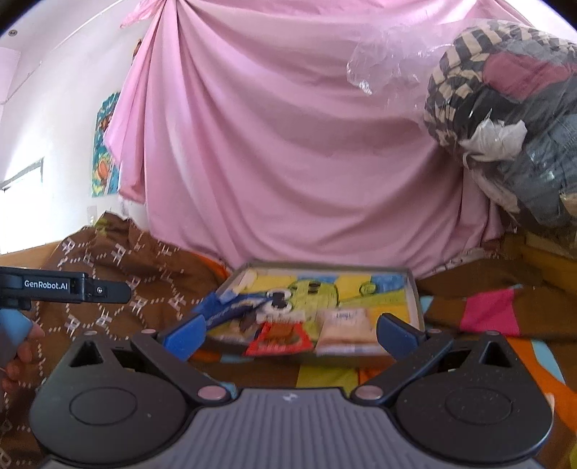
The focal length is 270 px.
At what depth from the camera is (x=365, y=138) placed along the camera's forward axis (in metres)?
0.541

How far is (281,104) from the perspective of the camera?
1.781ft

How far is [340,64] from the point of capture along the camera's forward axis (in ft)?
1.676

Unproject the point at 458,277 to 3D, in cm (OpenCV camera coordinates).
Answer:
(28.4, 4.6, 39.0)

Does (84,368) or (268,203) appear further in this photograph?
(268,203)

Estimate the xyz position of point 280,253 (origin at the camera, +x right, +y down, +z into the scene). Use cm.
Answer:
(-2.5, 0.7, 57.3)

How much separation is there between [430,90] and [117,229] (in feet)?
2.237

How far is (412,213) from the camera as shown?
1.737 ft

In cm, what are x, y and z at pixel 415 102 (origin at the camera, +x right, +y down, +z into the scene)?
(23.1, -27.6, 40.6)

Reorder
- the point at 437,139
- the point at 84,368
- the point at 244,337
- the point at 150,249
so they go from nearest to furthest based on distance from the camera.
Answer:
the point at 84,368 → the point at 244,337 → the point at 437,139 → the point at 150,249

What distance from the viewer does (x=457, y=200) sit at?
52.4 cm

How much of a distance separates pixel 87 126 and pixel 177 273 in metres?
0.832

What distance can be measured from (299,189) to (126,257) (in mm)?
373

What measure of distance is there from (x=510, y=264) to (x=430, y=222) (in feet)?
0.684

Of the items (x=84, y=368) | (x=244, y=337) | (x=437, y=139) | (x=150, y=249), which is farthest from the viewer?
(x=150, y=249)

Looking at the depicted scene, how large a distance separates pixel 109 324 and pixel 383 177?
59.6 centimetres

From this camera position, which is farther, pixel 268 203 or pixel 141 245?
pixel 268 203

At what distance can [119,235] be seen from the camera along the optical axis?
19.04 inches

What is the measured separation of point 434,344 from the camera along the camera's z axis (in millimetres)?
76

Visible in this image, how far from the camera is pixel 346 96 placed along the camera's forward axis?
0.536 m

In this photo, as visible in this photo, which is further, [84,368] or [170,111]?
[170,111]

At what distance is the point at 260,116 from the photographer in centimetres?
56.5

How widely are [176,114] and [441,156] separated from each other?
645 millimetres
